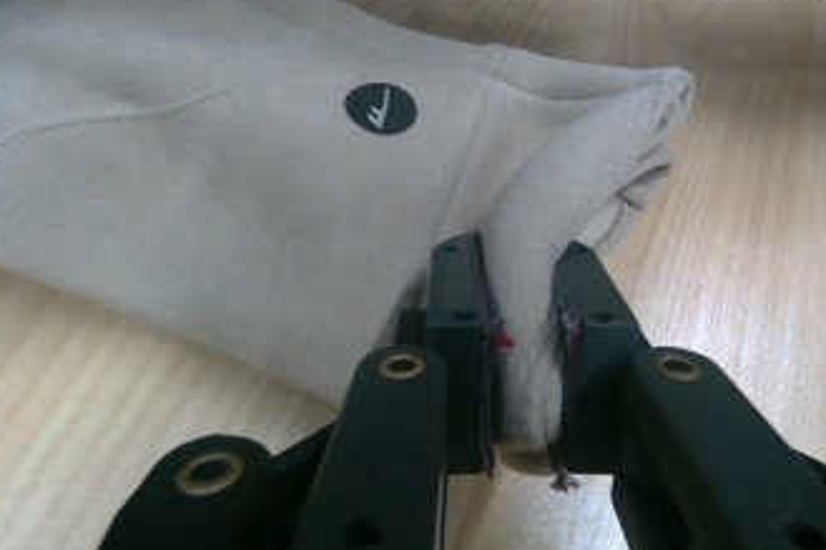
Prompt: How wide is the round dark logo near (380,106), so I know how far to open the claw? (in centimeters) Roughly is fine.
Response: 2 cm

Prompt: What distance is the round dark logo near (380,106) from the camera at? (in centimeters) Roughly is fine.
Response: 15 cm

